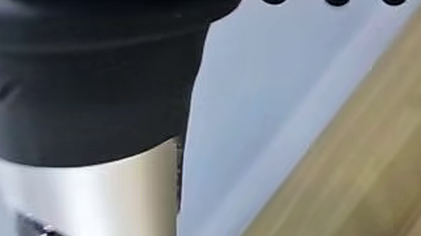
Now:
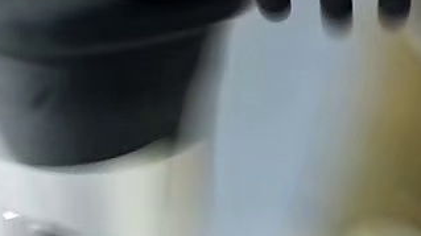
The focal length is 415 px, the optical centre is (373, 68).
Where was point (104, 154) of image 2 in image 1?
on the gripper
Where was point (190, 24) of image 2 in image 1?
on the gripper
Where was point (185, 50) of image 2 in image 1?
on the gripper
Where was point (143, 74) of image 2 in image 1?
on the gripper
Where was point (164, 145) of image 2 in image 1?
on the gripper
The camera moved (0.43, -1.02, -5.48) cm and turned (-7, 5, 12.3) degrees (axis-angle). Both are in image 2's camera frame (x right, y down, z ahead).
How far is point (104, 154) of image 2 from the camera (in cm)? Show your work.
In image 1: it moves with the camera, so can't triangulate
Estimated depth: about 7.0 cm
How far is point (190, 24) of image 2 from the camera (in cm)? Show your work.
In image 1: it moves with the camera, so can't triangulate
Estimated depth: about 6.2 cm
